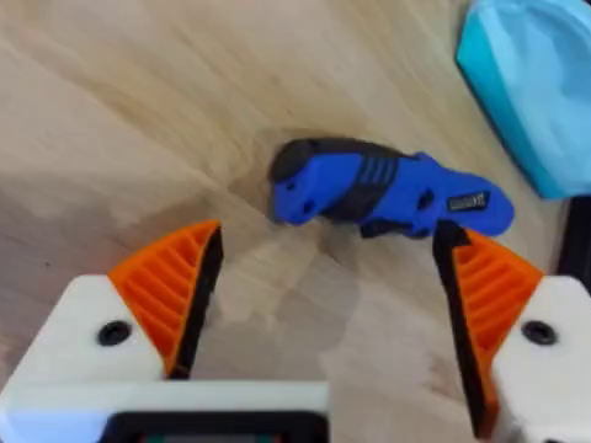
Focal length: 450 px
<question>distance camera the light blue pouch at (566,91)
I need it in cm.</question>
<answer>34.0</answer>
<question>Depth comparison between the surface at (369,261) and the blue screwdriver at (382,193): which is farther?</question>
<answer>surface at (369,261)</answer>
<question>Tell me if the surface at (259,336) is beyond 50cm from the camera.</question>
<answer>No.</answer>
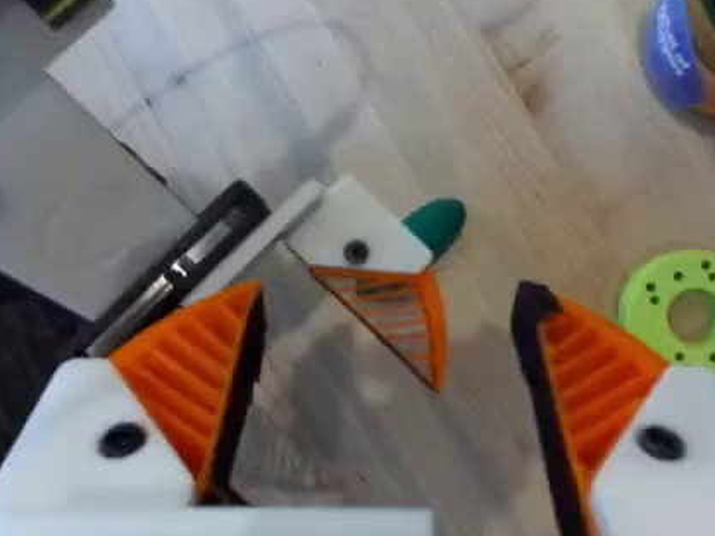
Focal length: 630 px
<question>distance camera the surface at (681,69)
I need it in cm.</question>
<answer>37.4</answer>
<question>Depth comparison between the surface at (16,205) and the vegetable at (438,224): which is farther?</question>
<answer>vegetable at (438,224)</answer>
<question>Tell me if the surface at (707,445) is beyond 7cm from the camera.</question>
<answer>Yes.</answer>
